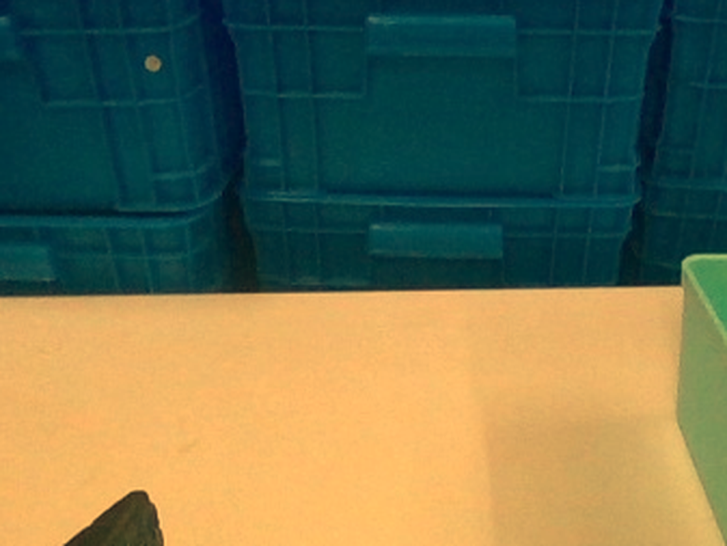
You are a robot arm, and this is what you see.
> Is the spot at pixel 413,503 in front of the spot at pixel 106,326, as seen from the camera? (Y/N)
Y
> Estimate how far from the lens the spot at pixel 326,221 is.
approx. 684 mm
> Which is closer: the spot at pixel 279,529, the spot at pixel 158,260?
the spot at pixel 279,529
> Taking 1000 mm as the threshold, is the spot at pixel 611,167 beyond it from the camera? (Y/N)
N
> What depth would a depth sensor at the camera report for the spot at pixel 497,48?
approx. 593 mm
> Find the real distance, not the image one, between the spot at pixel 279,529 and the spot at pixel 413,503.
approx. 69 mm
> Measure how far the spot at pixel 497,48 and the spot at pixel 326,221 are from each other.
approx. 187 mm
